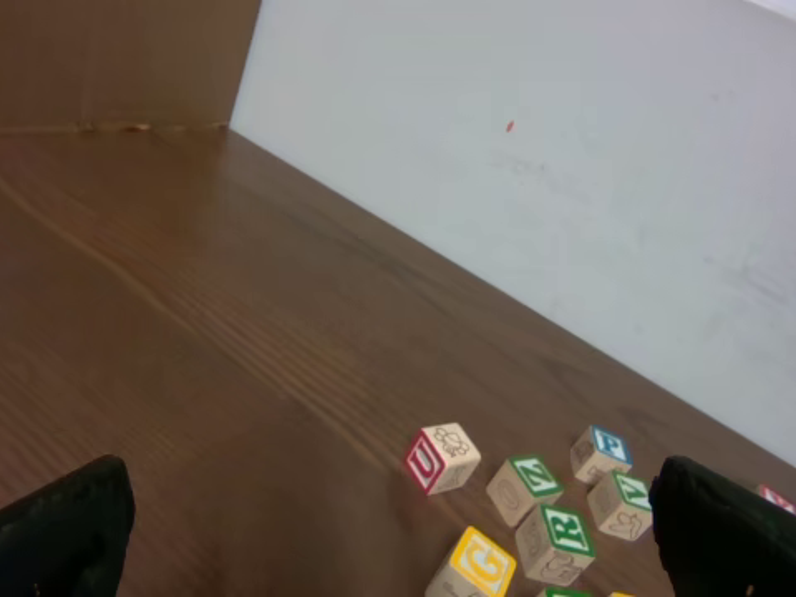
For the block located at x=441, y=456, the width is 4.1 cm.
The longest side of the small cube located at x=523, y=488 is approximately 4.0 cm.
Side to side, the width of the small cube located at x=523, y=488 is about 2.8 cm.
